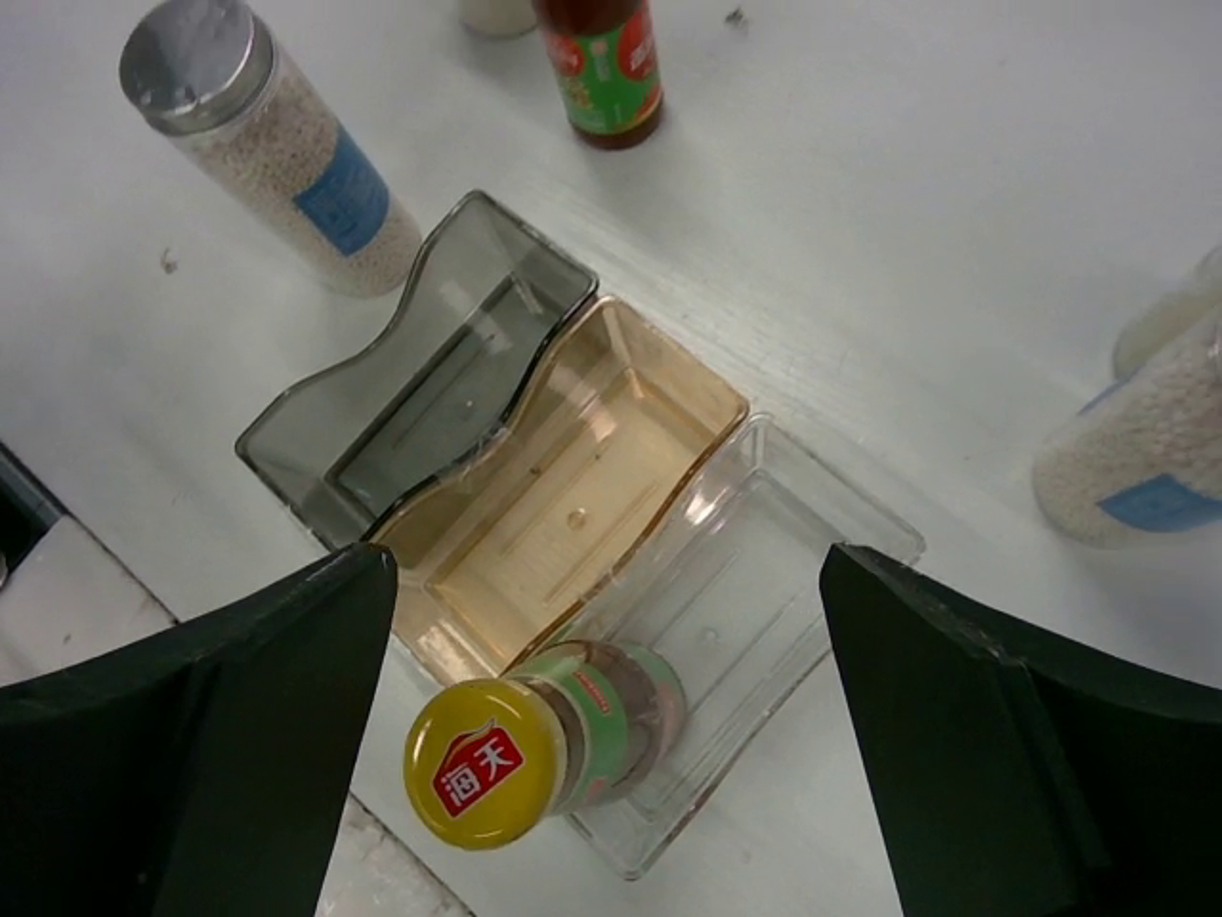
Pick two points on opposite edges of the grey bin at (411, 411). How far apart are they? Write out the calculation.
Physical size ≈ 15.9 cm
Edge pixels: (293, 512), (548, 241)
Size in pixels = √((548 − 293)² + (512 − 241)²) = 372 px
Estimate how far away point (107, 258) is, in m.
0.448
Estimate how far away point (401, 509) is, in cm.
30.8
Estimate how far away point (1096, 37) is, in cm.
37.4
